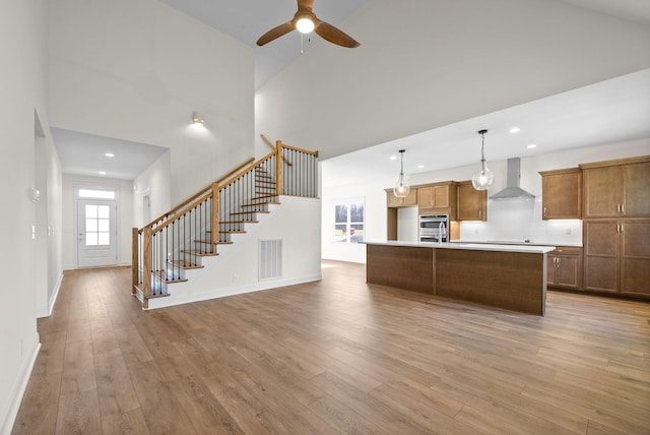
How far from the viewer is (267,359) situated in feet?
8.70

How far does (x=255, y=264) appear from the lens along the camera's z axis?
17.9 ft

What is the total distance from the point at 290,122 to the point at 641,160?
275 inches

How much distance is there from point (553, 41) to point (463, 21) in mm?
1298

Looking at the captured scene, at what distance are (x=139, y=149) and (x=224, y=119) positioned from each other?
1.83 metres

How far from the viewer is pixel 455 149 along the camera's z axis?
19.2 ft

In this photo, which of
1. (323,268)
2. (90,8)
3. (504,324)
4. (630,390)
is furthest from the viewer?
(323,268)

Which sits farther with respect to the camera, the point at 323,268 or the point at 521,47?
the point at 323,268

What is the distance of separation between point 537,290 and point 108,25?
8.08m

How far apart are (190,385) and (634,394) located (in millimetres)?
3300

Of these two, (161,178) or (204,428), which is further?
(161,178)

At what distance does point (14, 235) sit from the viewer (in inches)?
81.9

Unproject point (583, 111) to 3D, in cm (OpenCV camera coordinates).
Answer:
(352, -145, 392)

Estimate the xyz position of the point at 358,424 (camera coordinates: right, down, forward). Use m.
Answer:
(0.20, 1.27, 1.77)

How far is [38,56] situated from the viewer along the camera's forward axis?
11.1ft

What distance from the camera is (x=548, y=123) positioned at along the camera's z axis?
4.36 meters

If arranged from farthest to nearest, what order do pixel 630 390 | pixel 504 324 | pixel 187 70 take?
1. pixel 187 70
2. pixel 504 324
3. pixel 630 390

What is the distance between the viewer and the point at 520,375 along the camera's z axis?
7.72 ft

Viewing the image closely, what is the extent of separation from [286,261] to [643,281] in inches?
243

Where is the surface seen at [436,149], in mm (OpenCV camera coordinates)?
(2266, -1376, 5859)

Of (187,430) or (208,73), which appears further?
(208,73)

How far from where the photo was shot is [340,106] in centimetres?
618

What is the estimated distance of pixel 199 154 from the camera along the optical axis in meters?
6.04
